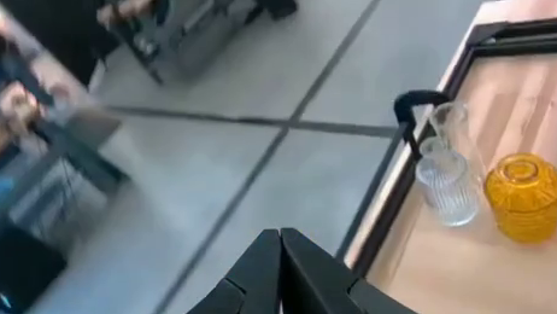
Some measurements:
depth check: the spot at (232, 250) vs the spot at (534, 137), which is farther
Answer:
spot at (232, 250)
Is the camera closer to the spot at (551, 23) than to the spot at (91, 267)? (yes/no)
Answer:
Yes.
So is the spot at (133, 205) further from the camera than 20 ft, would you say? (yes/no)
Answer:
No.
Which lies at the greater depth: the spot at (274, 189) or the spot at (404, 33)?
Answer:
spot at (404, 33)
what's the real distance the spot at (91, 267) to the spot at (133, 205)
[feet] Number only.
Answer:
1.6
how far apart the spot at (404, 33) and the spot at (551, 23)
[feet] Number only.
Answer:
6.4
